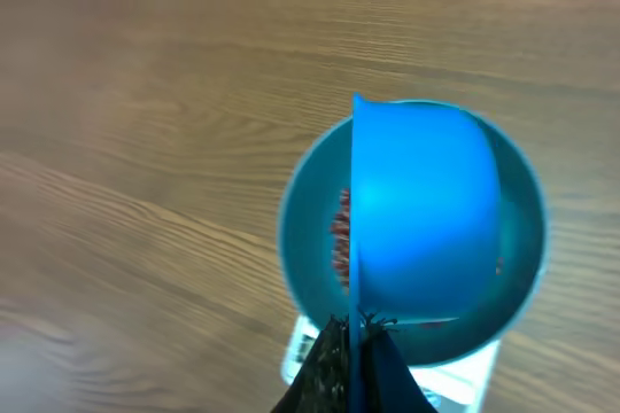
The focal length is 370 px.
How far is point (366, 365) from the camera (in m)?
0.073
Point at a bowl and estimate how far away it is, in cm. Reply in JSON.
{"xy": [429, 345], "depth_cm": 23.7}
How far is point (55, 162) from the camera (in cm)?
48.1
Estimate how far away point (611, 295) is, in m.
0.280
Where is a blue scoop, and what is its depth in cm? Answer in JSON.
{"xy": [425, 185], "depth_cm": 9.8}
